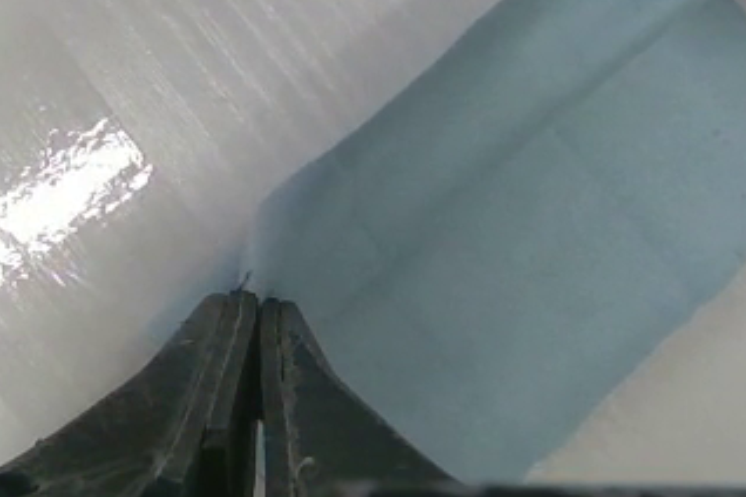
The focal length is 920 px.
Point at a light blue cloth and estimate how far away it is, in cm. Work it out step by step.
Pixel: (521, 226)
Endpoints: (432, 67), (674, 329)
Span in pixels = √((674 − 432)² + (329 − 67)²) = 357 px
Physical span ≈ 7.3 cm
Distance = focal length × physical span / span in pixels = 920 × 7.3 / 357 = 18.8 cm
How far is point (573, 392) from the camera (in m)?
0.183
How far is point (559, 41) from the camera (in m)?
0.179
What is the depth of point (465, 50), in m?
0.181
